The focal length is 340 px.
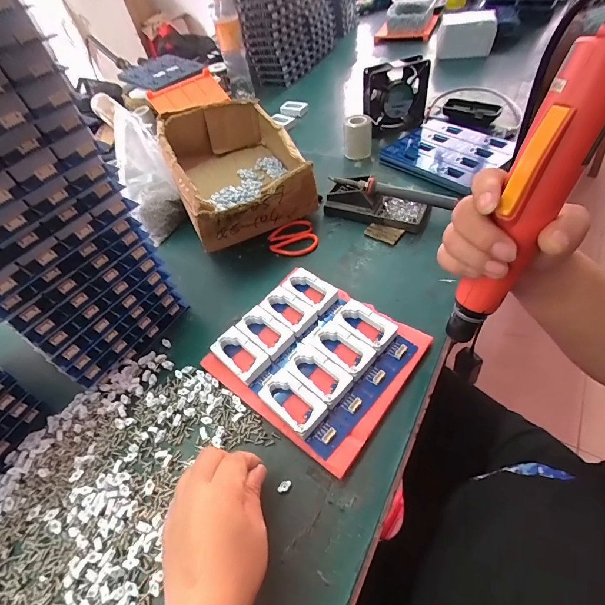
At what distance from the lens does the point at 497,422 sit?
525 mm

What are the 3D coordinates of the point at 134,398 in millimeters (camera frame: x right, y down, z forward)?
(-202, 115, 411)

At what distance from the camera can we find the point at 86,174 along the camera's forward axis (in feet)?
1.070

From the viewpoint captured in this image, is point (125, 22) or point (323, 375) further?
point (125, 22)

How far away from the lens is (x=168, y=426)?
0.382 metres

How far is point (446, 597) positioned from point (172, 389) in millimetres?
345

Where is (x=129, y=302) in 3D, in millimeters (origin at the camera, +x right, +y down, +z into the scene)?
(-212, 0, 419)

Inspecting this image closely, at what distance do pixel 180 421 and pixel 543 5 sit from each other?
128.7 centimetres

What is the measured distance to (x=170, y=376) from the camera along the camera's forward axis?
0.424 metres

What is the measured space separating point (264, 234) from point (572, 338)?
42.0 centimetres

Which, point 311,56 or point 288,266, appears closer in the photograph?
point 288,266

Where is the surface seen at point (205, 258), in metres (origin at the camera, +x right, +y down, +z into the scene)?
(-0.157, -0.071, 0.555)

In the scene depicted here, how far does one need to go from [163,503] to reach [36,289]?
0.244 metres

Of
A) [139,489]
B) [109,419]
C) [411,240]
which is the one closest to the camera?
[139,489]

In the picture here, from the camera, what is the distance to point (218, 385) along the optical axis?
40.4cm

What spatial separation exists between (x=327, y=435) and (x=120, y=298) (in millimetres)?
287

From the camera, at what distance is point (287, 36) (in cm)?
93.0

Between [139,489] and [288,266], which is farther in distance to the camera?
[288,266]

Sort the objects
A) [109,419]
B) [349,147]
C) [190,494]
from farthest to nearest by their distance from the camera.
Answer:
[349,147], [109,419], [190,494]

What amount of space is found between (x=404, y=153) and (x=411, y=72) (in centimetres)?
18.9

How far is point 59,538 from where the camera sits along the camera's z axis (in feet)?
1.066

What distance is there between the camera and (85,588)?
298 millimetres

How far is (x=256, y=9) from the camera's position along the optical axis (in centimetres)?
87.0
